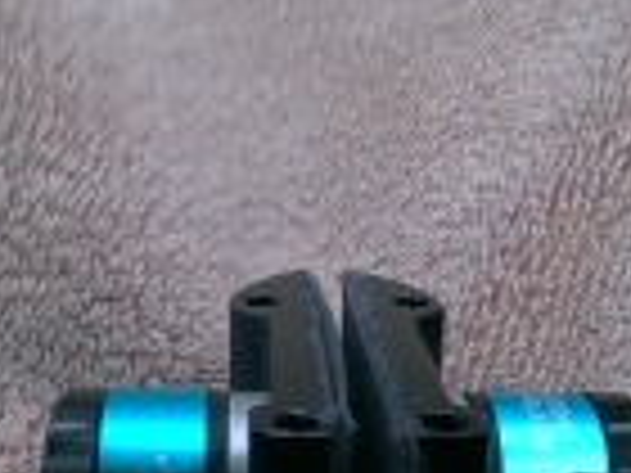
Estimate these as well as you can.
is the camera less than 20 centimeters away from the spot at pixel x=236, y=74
yes
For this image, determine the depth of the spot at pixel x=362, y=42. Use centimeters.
17.3
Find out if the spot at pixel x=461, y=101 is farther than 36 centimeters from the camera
no
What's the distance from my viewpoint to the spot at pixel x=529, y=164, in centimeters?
16.2
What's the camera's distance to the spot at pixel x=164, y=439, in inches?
3.2
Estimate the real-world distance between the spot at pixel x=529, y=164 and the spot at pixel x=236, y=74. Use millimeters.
50
